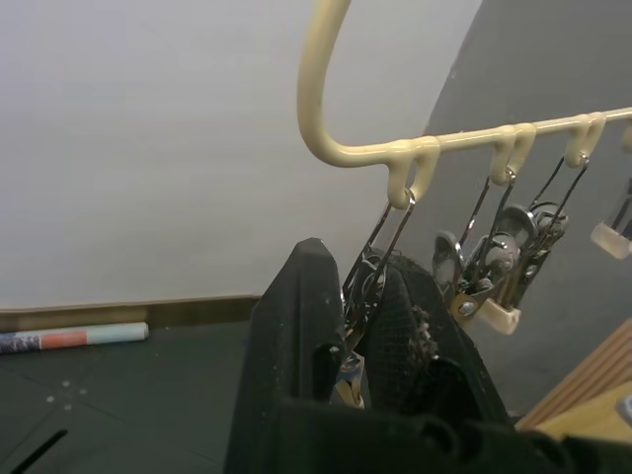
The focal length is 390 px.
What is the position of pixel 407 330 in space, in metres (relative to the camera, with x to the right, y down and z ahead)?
(0.016, 0.016, 0.069)

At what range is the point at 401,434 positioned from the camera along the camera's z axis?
49 millimetres

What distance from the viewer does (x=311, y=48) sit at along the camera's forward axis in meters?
0.07

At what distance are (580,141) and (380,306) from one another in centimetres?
13.5

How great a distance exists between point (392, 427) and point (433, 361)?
1.7cm

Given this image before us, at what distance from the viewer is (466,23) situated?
88.6 centimetres

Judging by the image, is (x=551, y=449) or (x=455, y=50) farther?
(x=455, y=50)

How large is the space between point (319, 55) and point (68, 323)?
3.362ft

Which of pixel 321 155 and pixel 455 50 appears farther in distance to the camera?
pixel 455 50

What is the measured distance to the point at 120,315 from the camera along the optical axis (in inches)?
36.99

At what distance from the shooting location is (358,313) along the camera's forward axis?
87mm

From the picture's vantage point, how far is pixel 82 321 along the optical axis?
0.90 meters

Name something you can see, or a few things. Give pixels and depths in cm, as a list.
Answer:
- end clip (367,281): 8.8 cm

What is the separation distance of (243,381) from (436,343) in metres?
0.03

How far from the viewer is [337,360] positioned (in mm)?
65

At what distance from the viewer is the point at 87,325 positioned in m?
0.92

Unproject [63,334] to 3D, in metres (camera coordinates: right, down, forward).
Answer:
(-0.583, 0.220, 0.889)

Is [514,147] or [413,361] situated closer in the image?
[413,361]
